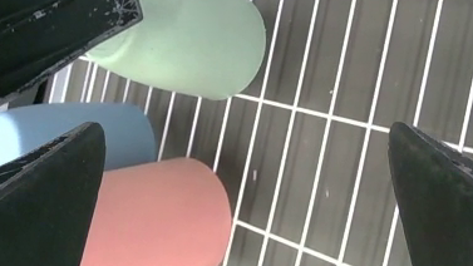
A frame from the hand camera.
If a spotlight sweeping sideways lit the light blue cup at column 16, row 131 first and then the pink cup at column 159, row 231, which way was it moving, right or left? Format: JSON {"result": "right"}
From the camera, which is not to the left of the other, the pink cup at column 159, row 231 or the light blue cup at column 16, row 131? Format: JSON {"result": "the pink cup"}
